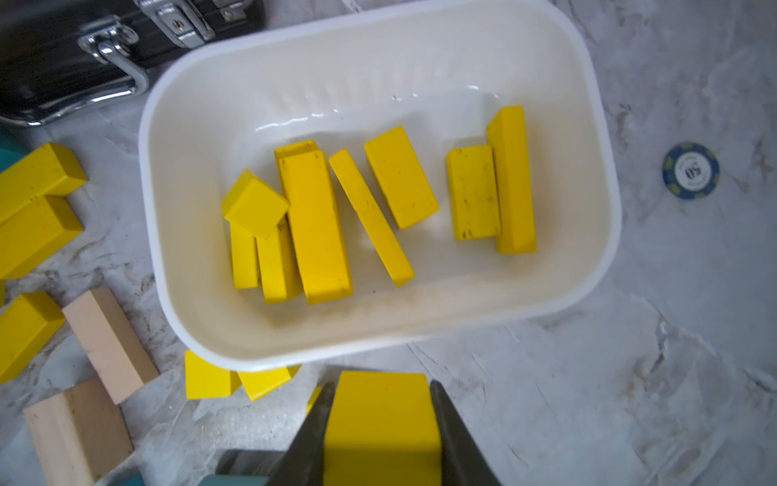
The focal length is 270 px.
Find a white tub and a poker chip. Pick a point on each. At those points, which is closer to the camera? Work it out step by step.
White tub: at (605, 210), depth: about 14.2 cm
Poker chip: at (690, 169), depth: about 20.4 cm
Depths: 14.2 < 20.4
Answer: white tub
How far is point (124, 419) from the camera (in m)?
0.204
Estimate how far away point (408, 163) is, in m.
0.177
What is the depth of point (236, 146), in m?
0.205
